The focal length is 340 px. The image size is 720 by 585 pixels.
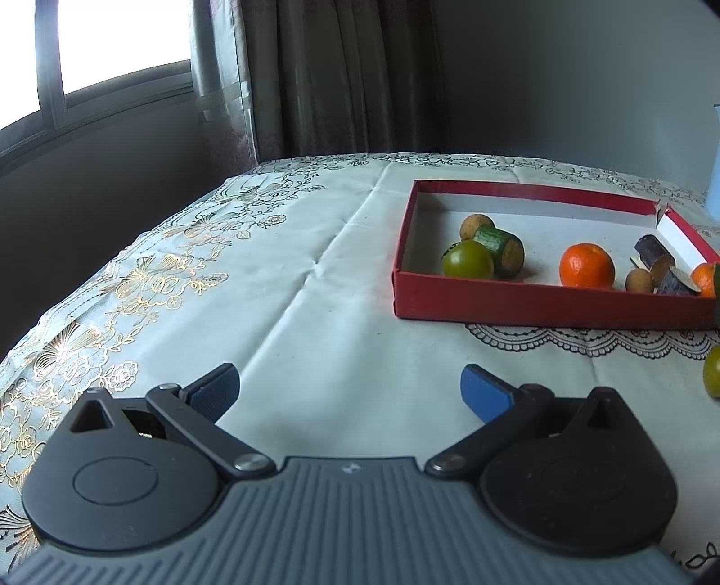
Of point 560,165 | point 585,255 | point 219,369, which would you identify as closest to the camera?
point 219,369

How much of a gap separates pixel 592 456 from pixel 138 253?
0.431m

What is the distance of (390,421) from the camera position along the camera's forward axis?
5.79 inches

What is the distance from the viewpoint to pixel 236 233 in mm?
352

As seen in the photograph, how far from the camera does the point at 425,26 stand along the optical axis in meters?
0.977

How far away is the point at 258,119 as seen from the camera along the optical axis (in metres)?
0.648

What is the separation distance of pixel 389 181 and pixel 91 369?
0.410 metres

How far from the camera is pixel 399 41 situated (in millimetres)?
930

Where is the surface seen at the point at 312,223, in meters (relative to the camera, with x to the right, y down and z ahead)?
(-0.041, -0.065, 0.348)

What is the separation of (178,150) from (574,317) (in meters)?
0.844

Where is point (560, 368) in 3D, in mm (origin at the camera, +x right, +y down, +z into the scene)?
(119, 47, 159)

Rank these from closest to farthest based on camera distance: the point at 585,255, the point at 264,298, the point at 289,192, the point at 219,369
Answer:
the point at 219,369 → the point at 585,255 → the point at 264,298 → the point at 289,192

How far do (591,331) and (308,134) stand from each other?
0.706 meters

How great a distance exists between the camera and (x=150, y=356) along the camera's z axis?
196 millimetres

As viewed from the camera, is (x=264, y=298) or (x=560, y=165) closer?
(x=264, y=298)

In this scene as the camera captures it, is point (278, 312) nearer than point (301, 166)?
Yes

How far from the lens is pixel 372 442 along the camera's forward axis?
0.454 feet

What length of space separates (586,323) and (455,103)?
121.9 cm

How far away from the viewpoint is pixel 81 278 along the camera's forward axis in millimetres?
600

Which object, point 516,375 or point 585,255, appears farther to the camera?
point 585,255

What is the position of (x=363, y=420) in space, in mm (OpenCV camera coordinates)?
(6, 64, 149)

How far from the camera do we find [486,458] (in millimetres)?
62

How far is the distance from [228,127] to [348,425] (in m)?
0.725
